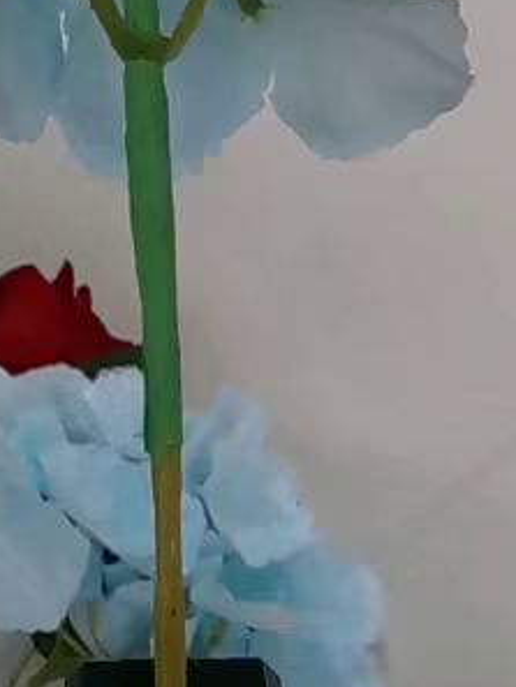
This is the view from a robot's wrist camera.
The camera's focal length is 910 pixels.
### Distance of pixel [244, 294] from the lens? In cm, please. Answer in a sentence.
Relative to the camera, pixel [244, 294] sits at a depth of 39.1 cm.

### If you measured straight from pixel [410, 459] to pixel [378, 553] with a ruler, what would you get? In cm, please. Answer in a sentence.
The estimated distance from pixel [378, 553] to pixel [410, 459] is 3.6 cm.

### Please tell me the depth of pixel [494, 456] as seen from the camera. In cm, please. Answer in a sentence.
The distance between the lens and pixel [494, 456] is 33.3 cm.

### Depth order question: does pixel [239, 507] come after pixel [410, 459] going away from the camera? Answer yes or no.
No.

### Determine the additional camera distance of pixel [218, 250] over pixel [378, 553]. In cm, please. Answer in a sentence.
The depth gap between pixel [378, 553] and the farther pixel [218, 250] is 8.0 cm.

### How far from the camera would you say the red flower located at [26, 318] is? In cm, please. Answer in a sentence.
The depth at the red flower located at [26, 318] is 33.4 cm.

